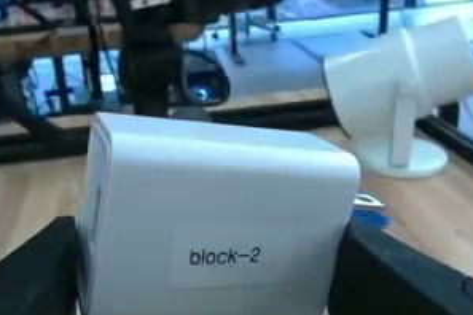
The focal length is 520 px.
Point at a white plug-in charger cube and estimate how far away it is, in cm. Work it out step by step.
Position in the image: (215, 213)
Edge pixels: (78, 217), (338, 242)
Size in the image = sqrt((338 - 78)^2 + (242 - 217)^2) = 261 px
Actual size: about 4.8 cm
Distance from the camera = focal length * actual size / size in the image = 520 * 4.8 / 261 = 9.6 cm
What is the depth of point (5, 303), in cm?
6.9
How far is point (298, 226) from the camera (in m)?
0.10
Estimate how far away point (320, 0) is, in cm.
423.3
